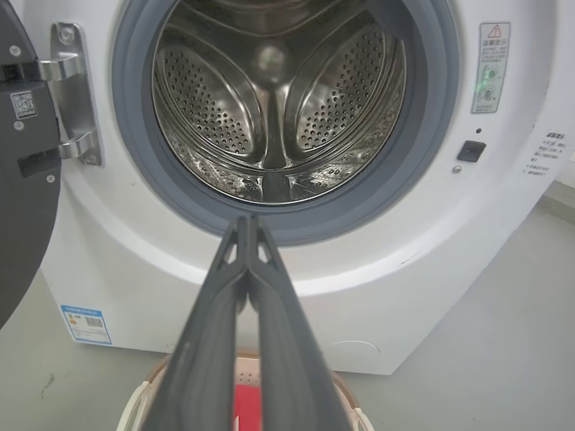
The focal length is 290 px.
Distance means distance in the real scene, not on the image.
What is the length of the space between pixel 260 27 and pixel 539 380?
3.190 ft

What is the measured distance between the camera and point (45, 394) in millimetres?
453

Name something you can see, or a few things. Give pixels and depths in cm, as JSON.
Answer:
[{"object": "clothes", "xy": [247, 410], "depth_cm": 41.2}]

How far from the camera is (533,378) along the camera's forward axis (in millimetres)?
694

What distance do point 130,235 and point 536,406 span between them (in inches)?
33.58

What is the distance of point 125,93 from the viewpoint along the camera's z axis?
27.2cm

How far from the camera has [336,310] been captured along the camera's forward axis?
458 millimetres

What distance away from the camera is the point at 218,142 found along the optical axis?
71.3cm

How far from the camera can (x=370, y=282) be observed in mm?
422

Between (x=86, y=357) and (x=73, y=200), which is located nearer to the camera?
(x=73, y=200)

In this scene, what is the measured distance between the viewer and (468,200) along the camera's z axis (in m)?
0.364

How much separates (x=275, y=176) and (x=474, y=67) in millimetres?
488

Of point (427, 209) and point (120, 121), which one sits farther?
point (427, 209)

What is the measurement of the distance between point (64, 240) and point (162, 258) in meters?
0.128

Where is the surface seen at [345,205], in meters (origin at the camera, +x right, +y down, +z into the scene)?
(0.074, -0.013, 0.393)

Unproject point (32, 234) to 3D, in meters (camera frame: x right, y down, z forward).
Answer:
(-0.251, 0.019, 0.259)

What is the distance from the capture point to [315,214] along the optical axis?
0.410 m

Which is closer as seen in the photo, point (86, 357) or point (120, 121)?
point (120, 121)
